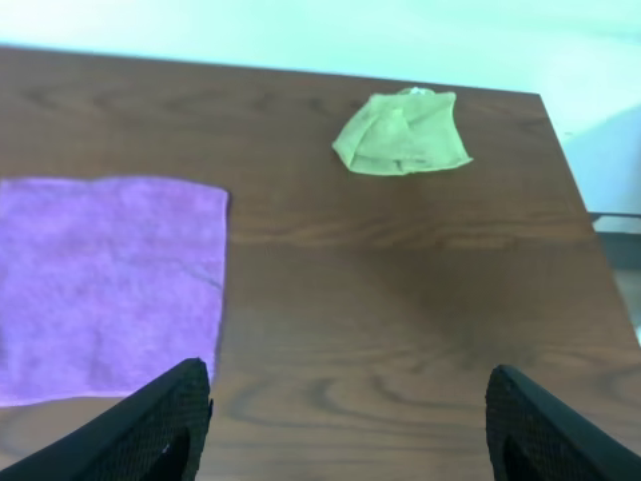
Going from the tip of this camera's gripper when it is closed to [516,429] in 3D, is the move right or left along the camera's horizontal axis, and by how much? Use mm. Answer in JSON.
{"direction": "right", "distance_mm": 31}

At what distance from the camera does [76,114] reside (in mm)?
657

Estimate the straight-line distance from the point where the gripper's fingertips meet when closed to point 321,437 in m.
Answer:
0.44

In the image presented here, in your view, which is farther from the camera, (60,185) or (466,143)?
(466,143)

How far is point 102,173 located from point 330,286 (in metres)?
0.35

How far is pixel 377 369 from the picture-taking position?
0.53 meters

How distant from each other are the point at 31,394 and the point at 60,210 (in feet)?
0.76

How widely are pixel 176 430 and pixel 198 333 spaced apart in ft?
1.52

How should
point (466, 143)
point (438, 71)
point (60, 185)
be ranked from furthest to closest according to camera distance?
1. point (438, 71)
2. point (466, 143)
3. point (60, 185)

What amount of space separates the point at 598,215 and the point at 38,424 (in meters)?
1.38

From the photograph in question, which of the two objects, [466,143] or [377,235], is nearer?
[377,235]

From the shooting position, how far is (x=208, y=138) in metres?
0.67

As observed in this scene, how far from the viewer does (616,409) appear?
21.41 inches

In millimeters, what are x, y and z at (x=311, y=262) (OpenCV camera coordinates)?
(-11, 30, 590)

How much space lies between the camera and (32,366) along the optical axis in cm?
48.3

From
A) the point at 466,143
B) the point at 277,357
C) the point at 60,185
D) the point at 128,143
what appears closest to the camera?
the point at 277,357

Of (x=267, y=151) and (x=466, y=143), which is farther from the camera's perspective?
(x=466, y=143)

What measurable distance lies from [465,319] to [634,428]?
0.837ft

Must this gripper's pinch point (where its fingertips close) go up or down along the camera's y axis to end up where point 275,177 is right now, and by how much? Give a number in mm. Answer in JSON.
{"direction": "up", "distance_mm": 129}

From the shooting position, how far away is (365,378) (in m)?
0.53

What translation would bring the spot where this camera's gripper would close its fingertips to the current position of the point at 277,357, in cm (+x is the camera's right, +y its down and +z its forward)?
(-5.7, 10.6, 43.0)

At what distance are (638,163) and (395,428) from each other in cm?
97.2

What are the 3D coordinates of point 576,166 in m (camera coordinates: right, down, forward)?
(0.636, -0.184, 1.034)

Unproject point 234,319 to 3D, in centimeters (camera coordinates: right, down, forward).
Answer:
(-10.5, 9.8, 54.1)

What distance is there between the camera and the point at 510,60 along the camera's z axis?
2.540 ft

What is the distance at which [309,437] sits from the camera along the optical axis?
48.8cm

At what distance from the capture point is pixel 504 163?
72.5 centimetres
